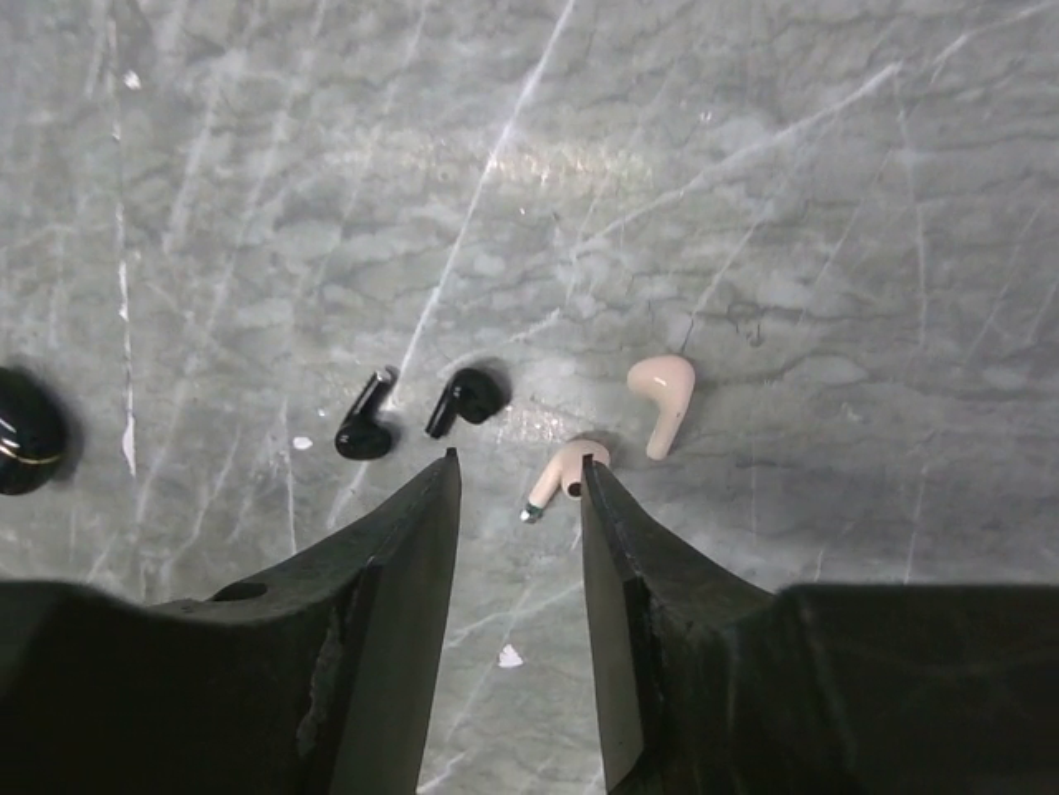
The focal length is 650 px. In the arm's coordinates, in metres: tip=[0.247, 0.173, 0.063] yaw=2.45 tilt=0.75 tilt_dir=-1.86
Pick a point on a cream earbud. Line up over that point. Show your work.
Cream earbud: pixel (565, 467)
Spot straight below the gripper: (588, 421)
Gap right in the picture ~ -0.006 m
Gap up in the picture ~ -0.014 m
Picture right, in the arm's axes = (cos(yaw), sin(yaw)) = (cos(2.45), sin(2.45)) = (-0.770, 0.638)
Picture up, in the arm's axes = (-sin(yaw), cos(yaw)) = (-0.638, -0.770)
Move = gap right * picture right + gap up * picture up = -0.006 * (-0.770, 0.638) + (-0.014) * (-0.638, -0.770) = (0.014, 0.007) m
Goal = tip + move = (0.247, 0.173) + (0.014, 0.007) = (0.261, 0.180) m
Distance to move = sqrt(0.014**2 + 0.007**2) = 0.016 m
Lined up already (within 0.02 m)? 0.016 < 0.02, so yes
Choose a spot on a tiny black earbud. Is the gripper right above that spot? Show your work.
Tiny black earbud: pixel (361, 439)
Spot straight below the gripper: (588, 421)
Gap right in the picture ~ -0.074 m
Gap up in the picture ~ -0.009 m
Picture right, in the arm's axes = (cos(yaw), sin(yaw)) = (cos(2.45), sin(2.45)) = (-0.770, 0.638)
Picture up, in the arm's axes = (-sin(yaw), cos(yaw)) = (-0.638, -0.770)
Move = gap right * picture right + gap up * picture up = -0.074 * (-0.770, 0.638) + (-0.009) * (-0.638, -0.770) = (0.063, -0.040) m
Goal = tip + move = (0.247, 0.173) + (0.063, -0.040) = (0.310, 0.133) m
Distance to move = sqrt(0.063**2 + (-0.040)**2) = 0.075 m
Lined up (within 0.02 m)? 0.075 >= 0.02, so no
